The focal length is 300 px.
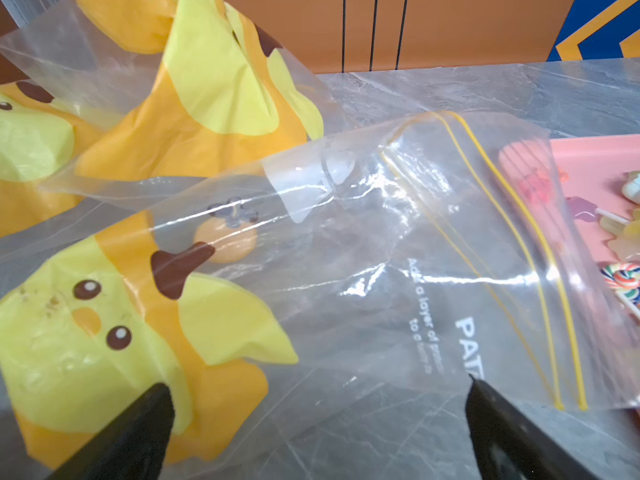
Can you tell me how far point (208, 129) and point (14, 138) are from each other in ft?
0.370

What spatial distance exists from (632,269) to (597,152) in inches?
4.88

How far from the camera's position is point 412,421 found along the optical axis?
14.6cm

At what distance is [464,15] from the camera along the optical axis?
359 mm

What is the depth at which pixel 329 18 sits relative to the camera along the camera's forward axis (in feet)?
1.172

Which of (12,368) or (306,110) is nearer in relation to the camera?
(12,368)

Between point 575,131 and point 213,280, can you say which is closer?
point 213,280

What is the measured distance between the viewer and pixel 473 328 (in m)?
0.090

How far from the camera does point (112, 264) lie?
0.344 ft

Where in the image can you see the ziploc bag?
[365,264]

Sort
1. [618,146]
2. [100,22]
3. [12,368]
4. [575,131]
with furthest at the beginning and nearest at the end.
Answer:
1. [575,131]
2. [618,146]
3. [100,22]
4. [12,368]

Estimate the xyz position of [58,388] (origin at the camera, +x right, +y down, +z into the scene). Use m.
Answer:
(-0.082, 0.043, 0.097)

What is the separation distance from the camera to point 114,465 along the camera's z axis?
0.070m

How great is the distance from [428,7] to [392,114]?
6.20 inches

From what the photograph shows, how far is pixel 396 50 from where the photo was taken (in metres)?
0.386

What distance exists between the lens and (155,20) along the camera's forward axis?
0.360 feet

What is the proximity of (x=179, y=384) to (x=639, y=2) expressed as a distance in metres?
0.590

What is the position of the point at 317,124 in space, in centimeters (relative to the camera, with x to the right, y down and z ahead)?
(-0.1, -5.2, 14.4)
